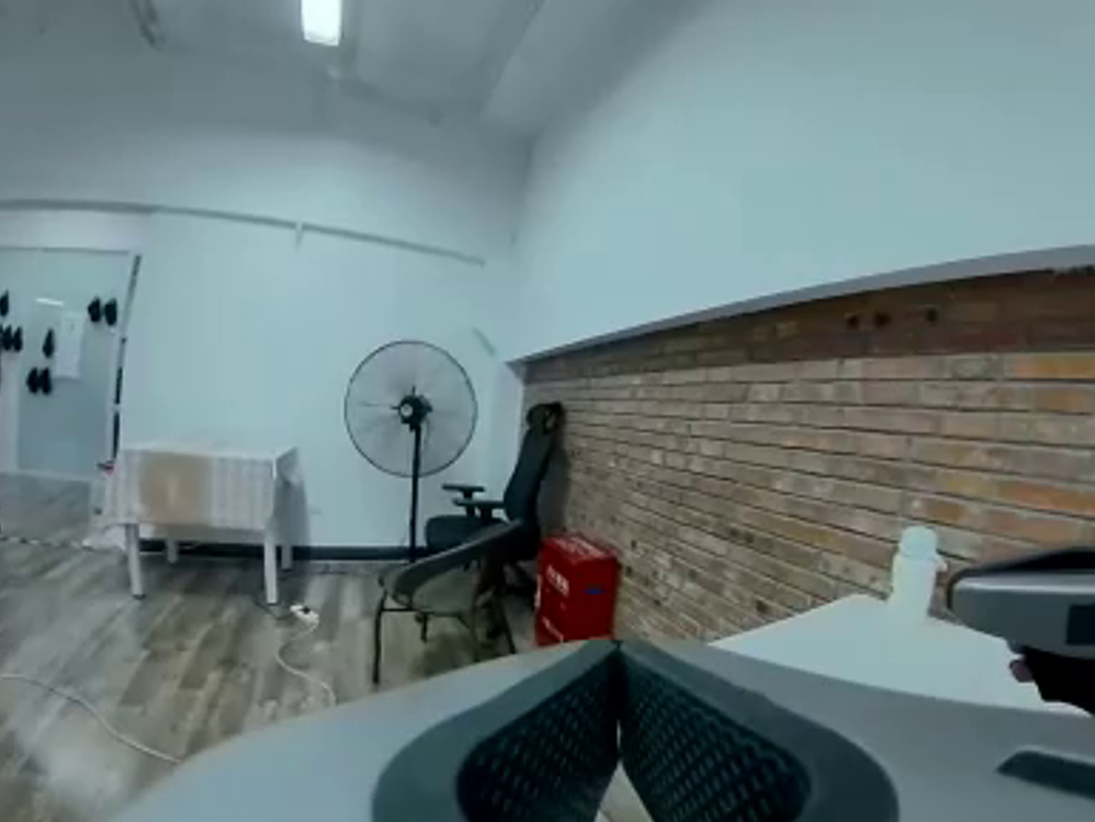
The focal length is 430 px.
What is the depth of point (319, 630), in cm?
160.8
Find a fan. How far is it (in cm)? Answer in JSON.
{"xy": [413, 408], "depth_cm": 229.6}
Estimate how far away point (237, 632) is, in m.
1.414
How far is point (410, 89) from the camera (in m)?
2.297
